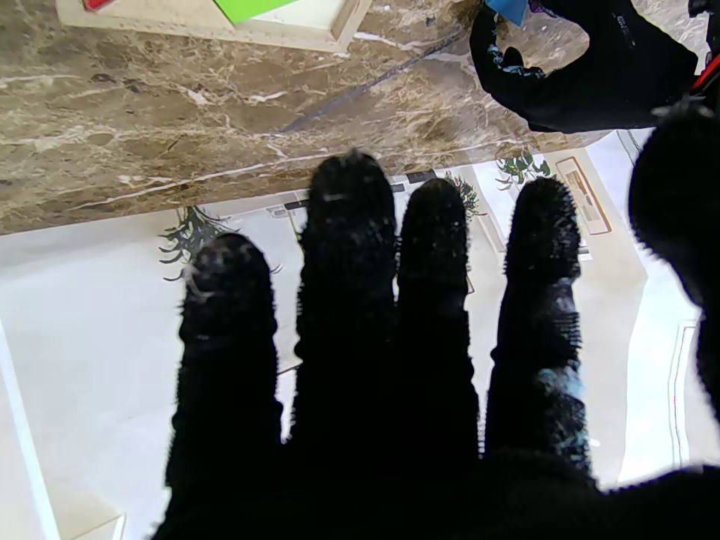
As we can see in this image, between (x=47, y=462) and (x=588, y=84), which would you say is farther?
(x=47, y=462)

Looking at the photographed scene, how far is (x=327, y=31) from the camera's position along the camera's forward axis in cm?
27.3

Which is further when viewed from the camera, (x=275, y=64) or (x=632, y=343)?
(x=632, y=343)

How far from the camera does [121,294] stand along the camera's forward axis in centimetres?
43.2

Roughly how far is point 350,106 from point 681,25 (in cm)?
38.3

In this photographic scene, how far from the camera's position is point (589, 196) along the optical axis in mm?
772

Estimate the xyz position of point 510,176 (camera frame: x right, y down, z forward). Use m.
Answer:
(0.257, -0.159, 0.672)

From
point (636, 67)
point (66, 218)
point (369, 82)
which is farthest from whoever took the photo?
point (66, 218)

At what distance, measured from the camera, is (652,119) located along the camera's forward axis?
0.25 m

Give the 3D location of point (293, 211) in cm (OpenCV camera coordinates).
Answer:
(-7.9, -7.3, 51.3)

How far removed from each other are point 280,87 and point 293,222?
20.6cm

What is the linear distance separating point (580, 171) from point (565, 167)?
1.64 inches

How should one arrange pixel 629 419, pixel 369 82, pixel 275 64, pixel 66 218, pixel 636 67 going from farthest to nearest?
pixel 629 419, pixel 66 218, pixel 369 82, pixel 275 64, pixel 636 67

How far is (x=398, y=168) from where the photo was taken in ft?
1.81

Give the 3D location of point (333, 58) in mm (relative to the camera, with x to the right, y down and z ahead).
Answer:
(-19, -159, 307)

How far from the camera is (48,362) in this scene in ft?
1.30

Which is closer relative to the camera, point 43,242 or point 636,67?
point 636,67

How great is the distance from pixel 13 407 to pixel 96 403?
5.9 cm

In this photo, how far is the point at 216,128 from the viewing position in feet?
1.15

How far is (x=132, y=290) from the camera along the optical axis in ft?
1.43

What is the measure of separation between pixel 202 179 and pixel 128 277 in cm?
12.5

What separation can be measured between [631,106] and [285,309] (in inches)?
15.15

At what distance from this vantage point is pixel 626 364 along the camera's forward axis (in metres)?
0.69
